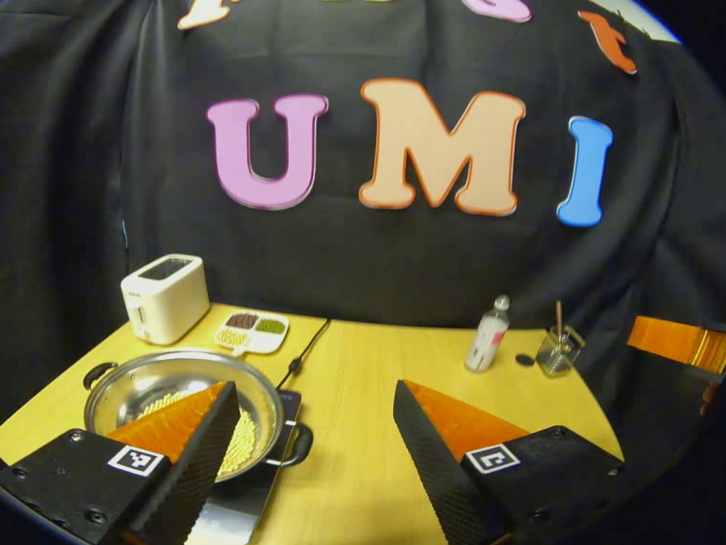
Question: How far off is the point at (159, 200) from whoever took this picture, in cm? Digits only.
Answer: 64.4

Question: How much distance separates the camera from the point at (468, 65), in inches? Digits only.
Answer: 18.2

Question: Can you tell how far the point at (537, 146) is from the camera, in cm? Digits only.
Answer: 51.4

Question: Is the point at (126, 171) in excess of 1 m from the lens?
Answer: No

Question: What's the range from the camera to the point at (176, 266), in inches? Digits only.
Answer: 23.6

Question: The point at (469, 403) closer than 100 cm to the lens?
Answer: Yes

